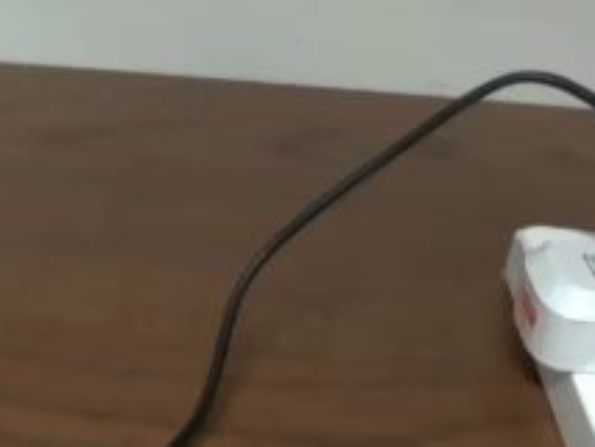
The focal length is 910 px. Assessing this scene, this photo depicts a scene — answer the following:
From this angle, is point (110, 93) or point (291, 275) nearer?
point (291, 275)

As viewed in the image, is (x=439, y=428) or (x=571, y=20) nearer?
(x=439, y=428)

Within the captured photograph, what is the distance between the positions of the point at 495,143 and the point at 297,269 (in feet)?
0.63

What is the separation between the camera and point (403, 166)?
522mm

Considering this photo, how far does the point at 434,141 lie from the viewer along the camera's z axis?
55.0cm

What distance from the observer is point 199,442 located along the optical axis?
1.061ft

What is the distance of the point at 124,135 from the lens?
52.3 centimetres

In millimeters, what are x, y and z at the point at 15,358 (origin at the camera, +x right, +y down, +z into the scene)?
(-111, 53, 351)

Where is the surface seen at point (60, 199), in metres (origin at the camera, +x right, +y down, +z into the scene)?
(-0.121, -0.012, 0.455)

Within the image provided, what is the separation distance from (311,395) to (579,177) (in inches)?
9.90

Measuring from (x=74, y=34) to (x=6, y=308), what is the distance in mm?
273

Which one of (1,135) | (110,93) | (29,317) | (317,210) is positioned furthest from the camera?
(110,93)

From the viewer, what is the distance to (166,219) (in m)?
0.45

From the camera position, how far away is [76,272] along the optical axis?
405 millimetres

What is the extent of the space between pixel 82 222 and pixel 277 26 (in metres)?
0.22

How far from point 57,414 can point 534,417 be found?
0.18 m

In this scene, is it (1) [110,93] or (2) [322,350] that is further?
(1) [110,93]

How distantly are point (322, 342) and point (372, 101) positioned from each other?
25.2 centimetres

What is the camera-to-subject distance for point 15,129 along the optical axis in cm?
51.8

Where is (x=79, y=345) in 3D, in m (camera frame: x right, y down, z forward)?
(-0.089, 0.049, 0.363)

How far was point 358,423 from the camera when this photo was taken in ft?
1.11

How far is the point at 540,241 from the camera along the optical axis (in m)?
0.38

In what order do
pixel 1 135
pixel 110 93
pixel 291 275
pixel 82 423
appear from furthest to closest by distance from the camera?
pixel 110 93 > pixel 1 135 > pixel 291 275 > pixel 82 423
